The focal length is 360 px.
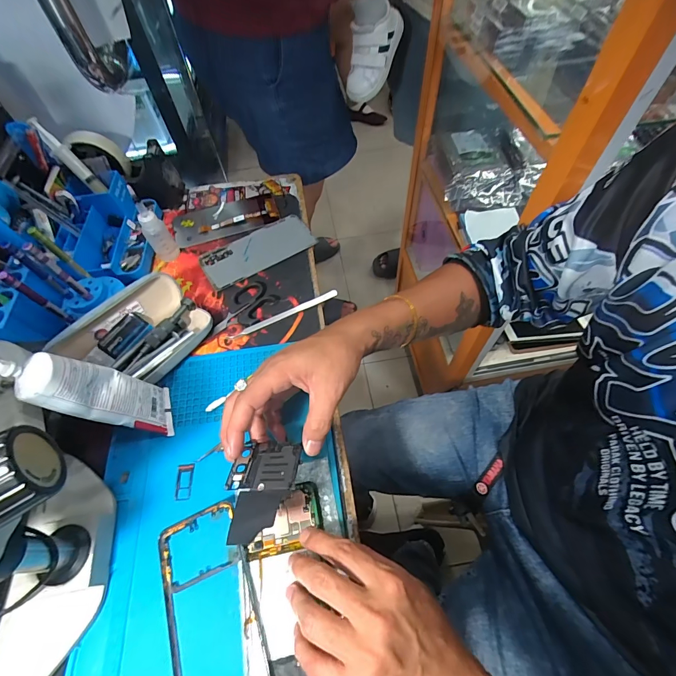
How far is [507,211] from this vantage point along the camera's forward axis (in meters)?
0.700

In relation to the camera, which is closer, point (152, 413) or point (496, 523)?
point (152, 413)

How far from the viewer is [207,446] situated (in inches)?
14.42

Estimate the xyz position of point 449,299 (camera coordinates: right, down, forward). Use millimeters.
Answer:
(123, -43, 394)

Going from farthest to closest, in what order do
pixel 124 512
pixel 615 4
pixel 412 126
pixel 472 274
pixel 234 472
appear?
pixel 412 126, pixel 615 4, pixel 472 274, pixel 124 512, pixel 234 472

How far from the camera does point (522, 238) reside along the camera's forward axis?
376 mm

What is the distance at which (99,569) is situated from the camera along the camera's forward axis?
0.306 metres

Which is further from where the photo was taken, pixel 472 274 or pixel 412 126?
pixel 412 126

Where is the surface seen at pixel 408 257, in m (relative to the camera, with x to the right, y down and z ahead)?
(0.203, -0.234, 1.032)

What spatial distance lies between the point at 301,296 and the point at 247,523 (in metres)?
0.278

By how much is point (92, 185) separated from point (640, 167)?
24.27 inches

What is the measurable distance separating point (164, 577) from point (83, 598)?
6.2cm

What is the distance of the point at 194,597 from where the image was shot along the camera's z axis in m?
0.304

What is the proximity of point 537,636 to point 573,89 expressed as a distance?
40.64 inches

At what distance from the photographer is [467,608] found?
472mm

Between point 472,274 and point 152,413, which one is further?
point 472,274

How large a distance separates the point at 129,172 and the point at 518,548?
0.743 metres

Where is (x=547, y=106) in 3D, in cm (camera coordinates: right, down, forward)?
(47.6, -52.8, 81.3)

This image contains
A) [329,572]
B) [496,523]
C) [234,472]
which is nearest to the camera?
[329,572]

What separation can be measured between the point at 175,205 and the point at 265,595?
0.543 m

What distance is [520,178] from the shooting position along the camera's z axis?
0.695 m

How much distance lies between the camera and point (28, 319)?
0.396 metres

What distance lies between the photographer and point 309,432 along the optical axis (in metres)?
0.303
